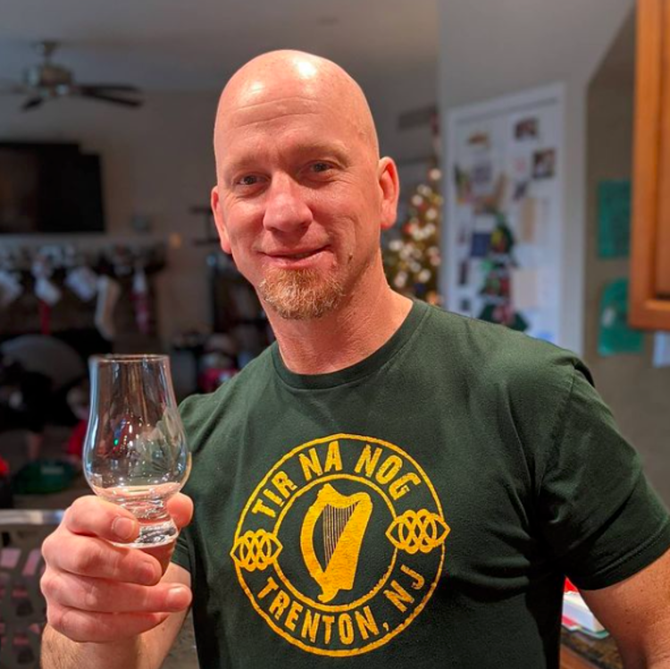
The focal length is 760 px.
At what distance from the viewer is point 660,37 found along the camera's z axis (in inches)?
64.0

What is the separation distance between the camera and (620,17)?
2432mm

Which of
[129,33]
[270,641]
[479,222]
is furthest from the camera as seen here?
[129,33]

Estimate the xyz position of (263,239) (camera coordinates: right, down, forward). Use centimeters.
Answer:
(-10, -13, 101)

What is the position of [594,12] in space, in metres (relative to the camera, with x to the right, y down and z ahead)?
(0.87, -1.08, 2.55)

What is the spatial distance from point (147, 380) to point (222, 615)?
398 millimetres

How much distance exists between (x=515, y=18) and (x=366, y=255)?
7.63ft

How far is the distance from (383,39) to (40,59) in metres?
2.84

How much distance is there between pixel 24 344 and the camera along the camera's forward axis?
6711mm

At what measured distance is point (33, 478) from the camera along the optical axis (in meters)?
4.96

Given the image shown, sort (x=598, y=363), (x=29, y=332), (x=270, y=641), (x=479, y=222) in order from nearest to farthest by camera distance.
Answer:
(x=270, y=641) < (x=598, y=363) < (x=479, y=222) < (x=29, y=332)

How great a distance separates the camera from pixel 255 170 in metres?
1.01

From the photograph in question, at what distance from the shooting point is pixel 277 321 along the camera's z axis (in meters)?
1.05

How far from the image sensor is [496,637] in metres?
0.93

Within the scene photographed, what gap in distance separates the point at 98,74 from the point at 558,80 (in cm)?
518

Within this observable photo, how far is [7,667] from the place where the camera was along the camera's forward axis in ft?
5.17

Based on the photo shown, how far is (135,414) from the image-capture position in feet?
2.68

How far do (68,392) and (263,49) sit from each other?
311 cm

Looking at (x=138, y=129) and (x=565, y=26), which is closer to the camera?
(x=565, y=26)

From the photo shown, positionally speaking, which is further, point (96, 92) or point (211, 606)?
point (96, 92)

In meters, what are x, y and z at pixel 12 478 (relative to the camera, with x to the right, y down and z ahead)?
(-2.12, 0.95, 5.02)

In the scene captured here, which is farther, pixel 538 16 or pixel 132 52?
pixel 132 52

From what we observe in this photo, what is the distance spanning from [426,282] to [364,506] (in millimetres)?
4060
